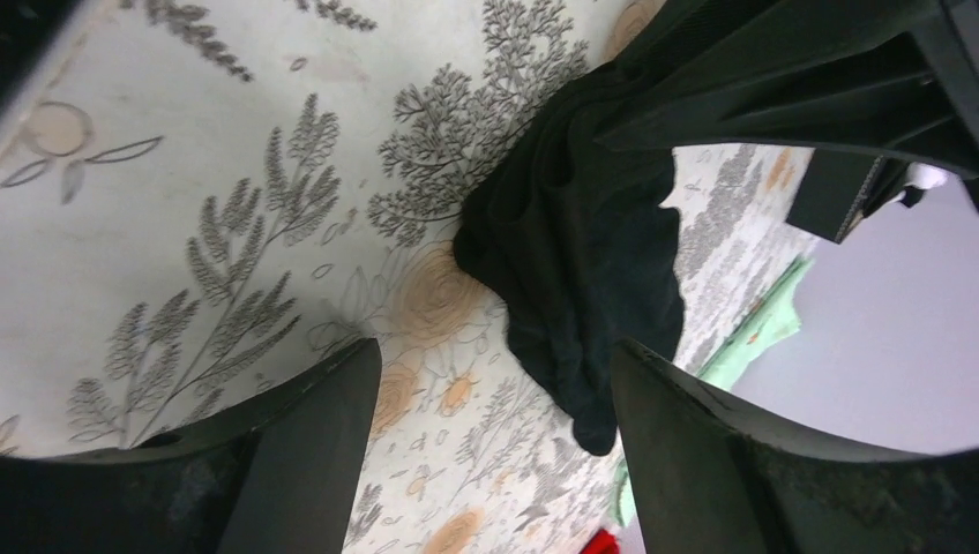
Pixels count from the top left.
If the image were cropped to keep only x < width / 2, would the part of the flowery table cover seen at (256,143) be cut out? no
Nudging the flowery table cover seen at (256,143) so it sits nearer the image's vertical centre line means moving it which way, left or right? right
